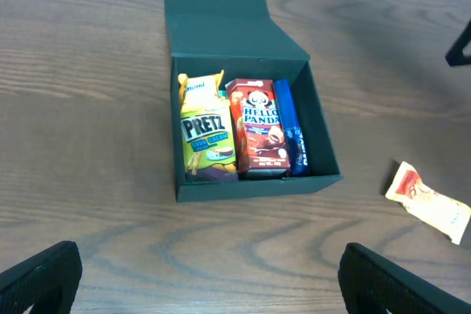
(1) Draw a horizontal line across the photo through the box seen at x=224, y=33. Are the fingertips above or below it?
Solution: below
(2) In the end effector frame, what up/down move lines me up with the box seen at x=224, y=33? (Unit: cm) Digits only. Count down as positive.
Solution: -5.1
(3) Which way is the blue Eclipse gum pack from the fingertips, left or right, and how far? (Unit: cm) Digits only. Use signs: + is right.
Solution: 11.4
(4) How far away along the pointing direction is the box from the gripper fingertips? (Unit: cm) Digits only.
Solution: 42.1
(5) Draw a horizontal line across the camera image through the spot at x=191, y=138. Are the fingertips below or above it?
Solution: below
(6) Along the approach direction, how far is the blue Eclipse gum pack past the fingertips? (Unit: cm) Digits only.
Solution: 33.1
